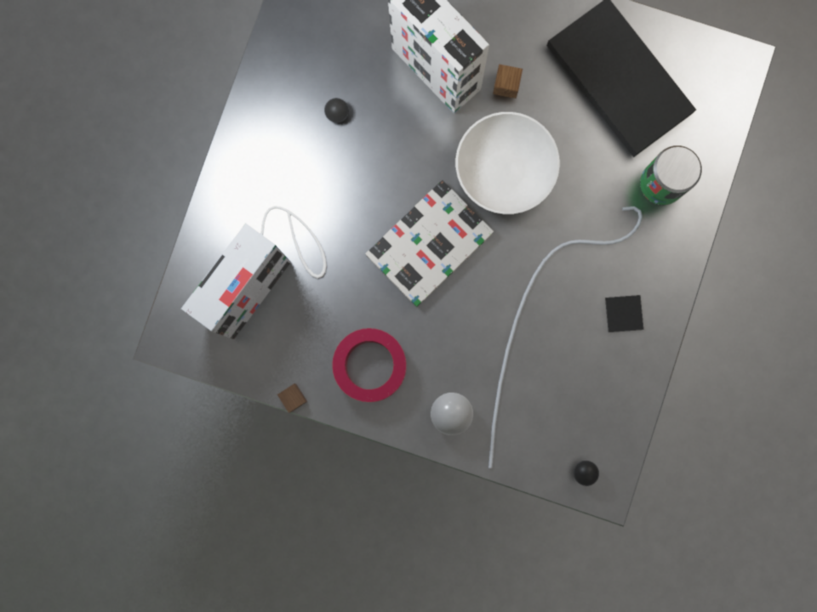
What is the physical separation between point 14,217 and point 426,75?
133.6cm

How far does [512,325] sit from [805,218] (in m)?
1.185

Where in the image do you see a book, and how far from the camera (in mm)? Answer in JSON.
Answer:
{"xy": [429, 243], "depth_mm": 1719}

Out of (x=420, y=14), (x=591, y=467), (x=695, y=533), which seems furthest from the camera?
(x=695, y=533)

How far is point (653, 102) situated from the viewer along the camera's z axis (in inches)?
68.18

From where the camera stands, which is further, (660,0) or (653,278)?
(660,0)

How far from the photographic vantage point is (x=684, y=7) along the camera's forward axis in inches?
103.65

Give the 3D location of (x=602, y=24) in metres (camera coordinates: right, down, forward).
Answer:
(0.314, -0.458, 1.745)

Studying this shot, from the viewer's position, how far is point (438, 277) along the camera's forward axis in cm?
171.4

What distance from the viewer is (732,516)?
8.261 ft

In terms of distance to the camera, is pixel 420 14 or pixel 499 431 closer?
pixel 420 14

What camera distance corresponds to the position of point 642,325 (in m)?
1.721

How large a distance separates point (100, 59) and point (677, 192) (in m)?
1.596

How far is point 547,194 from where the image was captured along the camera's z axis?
1.692 meters

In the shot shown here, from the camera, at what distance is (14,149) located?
103.14 inches

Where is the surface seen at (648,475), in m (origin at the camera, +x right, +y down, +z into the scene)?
(0.564, 0.399, 2.529)

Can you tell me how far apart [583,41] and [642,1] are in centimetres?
99.1

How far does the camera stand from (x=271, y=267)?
64.22 inches
